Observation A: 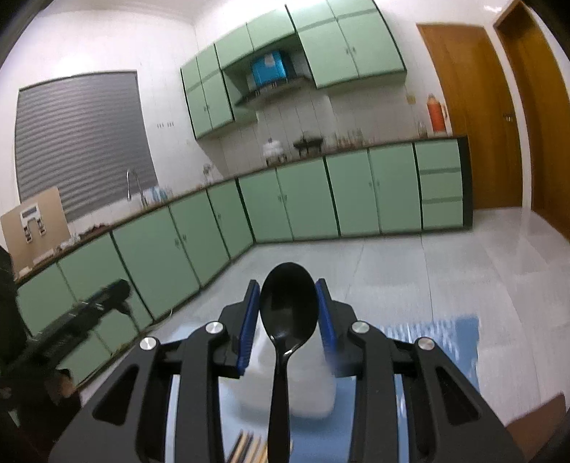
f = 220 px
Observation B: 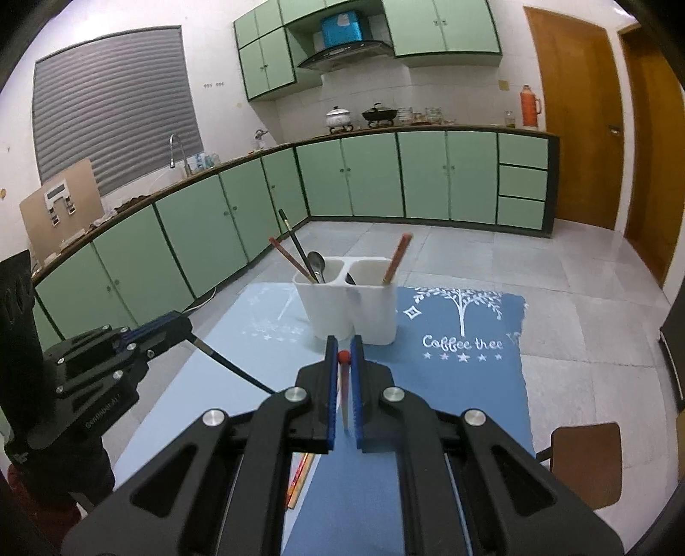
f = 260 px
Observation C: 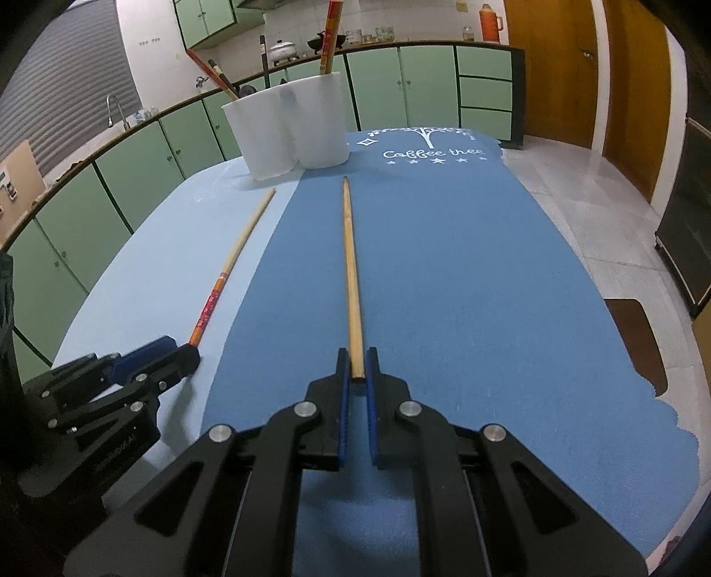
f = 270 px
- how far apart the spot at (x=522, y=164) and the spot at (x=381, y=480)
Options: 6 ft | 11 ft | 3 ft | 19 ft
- 6 ft
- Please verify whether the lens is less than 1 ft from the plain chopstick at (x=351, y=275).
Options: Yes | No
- Yes
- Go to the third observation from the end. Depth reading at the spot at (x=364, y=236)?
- 6 ft
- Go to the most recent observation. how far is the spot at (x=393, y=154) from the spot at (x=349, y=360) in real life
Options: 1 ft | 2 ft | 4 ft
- 1 ft
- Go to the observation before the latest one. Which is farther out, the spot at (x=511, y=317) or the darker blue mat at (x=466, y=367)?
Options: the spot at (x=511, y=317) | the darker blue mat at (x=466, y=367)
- the spot at (x=511, y=317)
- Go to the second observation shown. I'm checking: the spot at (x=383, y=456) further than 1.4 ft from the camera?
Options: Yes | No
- No
